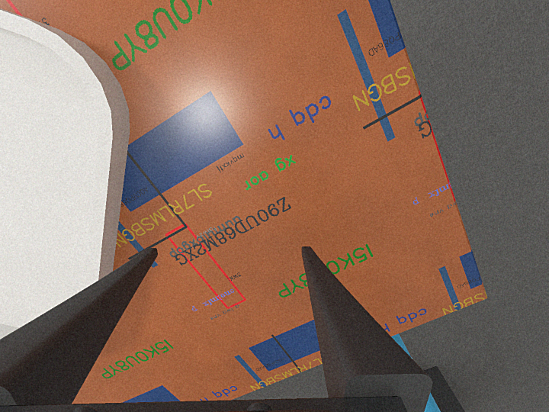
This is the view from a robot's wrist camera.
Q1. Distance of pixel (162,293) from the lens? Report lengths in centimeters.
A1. 22.1

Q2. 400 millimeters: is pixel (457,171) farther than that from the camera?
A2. yes

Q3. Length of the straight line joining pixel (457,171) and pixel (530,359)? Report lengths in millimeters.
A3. 1260

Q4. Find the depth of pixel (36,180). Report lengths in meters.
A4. 0.179

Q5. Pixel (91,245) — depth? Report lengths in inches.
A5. 7.0

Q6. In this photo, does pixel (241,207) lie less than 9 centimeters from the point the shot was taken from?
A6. no

